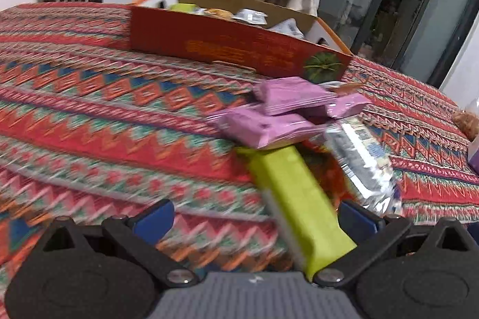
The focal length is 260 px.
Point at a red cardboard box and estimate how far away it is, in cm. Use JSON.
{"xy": [158, 30], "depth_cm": 31.2}
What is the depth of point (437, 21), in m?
1.807
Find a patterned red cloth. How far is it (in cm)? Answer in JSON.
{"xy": [95, 130], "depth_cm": 20.3}
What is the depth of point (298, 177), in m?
0.202
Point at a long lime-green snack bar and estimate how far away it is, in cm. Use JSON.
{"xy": [299, 206], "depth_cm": 18.2}
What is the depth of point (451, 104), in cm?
63.6
